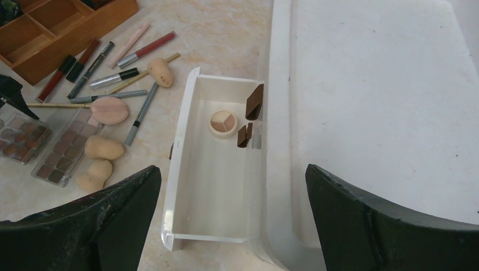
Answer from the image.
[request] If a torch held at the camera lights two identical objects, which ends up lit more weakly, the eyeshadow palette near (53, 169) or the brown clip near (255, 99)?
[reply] The eyeshadow palette
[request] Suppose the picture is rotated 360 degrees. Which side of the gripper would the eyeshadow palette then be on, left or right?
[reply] Left
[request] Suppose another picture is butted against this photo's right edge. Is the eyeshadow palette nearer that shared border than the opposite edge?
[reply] No
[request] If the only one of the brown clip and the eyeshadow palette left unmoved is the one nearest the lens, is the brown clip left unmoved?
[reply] Yes
